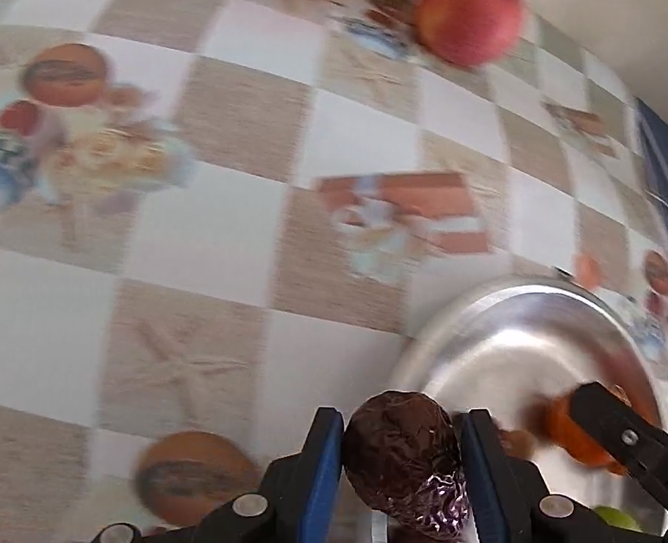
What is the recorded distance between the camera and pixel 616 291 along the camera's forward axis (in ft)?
0.896

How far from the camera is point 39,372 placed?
0.141 m

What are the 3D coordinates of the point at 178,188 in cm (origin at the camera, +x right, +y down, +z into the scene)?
(-6.8, -3.6, 18.5)

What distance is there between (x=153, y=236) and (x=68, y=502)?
110 mm

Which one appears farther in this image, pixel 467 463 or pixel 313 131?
pixel 313 131

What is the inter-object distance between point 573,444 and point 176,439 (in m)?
0.192

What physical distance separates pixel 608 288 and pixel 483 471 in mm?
245

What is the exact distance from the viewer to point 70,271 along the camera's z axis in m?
0.158

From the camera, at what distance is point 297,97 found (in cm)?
21.8

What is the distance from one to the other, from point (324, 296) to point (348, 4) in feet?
0.680

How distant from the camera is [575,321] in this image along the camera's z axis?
226mm

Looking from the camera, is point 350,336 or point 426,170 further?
point 426,170

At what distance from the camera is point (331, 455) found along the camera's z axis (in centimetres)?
9.7

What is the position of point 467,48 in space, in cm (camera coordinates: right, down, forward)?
(8.2, -14.8, 26.3)

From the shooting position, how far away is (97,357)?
152 mm

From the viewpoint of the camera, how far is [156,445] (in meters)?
0.149

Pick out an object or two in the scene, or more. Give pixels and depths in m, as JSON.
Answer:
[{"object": "dark purple wrinkled fruit", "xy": [407, 471], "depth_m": 0.100}, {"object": "steel bowl", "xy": [449, 314], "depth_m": 0.180}]

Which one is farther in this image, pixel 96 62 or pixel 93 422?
pixel 96 62
